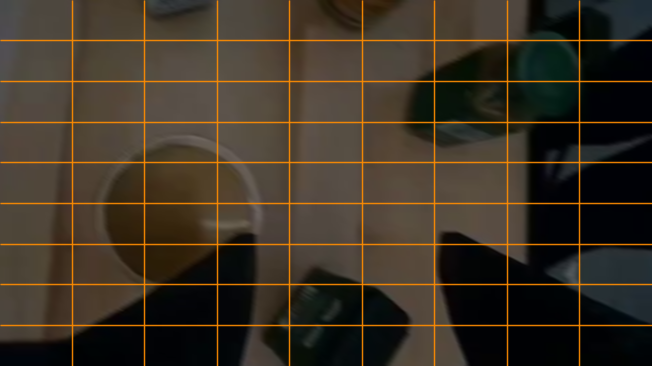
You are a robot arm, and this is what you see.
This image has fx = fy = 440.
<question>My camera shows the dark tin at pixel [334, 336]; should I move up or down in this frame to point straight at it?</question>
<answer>down</answer>
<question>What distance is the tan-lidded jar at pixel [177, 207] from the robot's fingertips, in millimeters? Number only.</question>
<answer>85</answer>
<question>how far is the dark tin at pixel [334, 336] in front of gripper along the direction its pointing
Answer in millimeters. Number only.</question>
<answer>82</answer>
